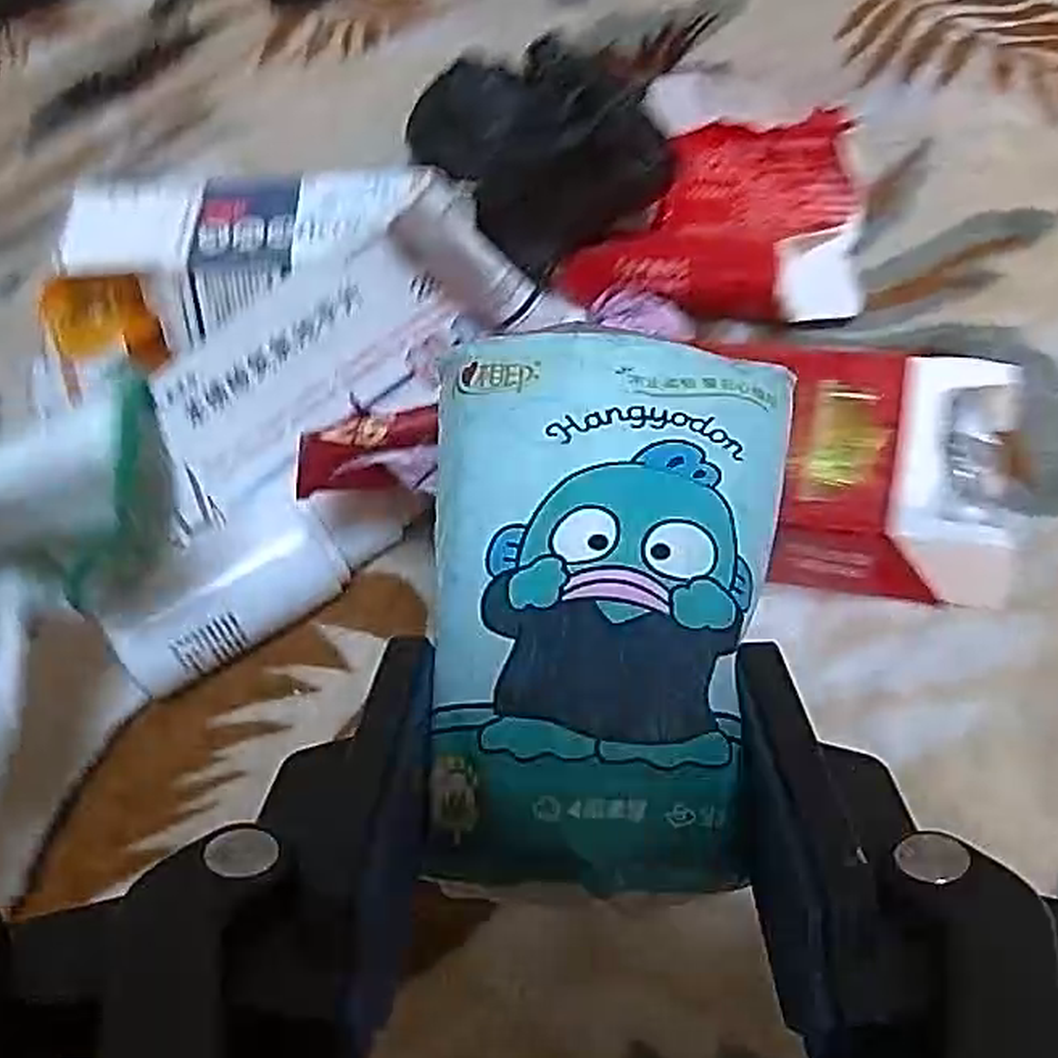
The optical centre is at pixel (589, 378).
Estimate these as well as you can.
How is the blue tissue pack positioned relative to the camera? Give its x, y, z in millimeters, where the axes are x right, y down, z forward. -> 4, 21, 114
